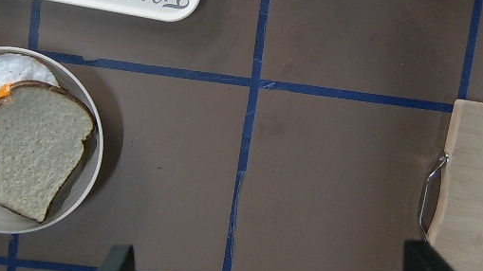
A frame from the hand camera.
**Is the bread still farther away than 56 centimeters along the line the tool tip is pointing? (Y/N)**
N.

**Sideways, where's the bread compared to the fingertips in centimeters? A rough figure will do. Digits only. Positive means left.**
+23

